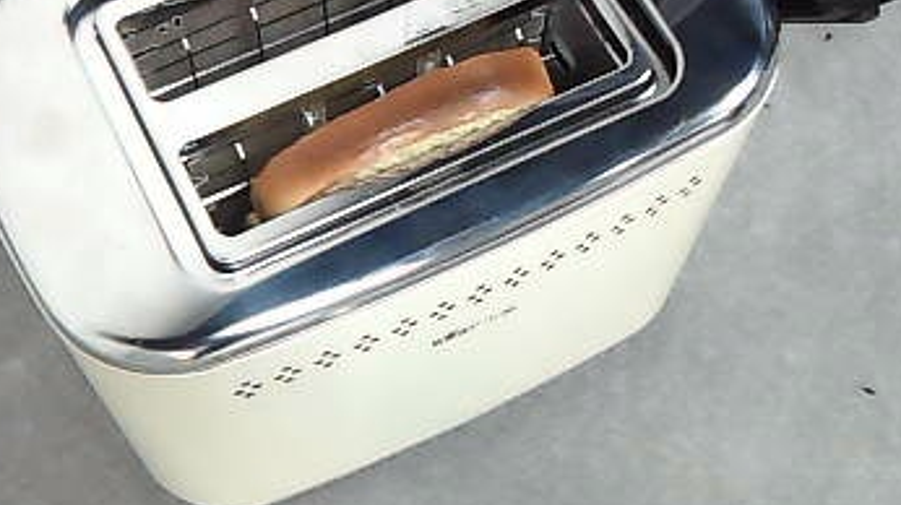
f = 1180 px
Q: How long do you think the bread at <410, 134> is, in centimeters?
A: 10.0 centimeters
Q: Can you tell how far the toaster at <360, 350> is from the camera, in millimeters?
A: 375 millimeters
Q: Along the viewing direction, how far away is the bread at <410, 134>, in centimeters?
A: 35.6 centimeters
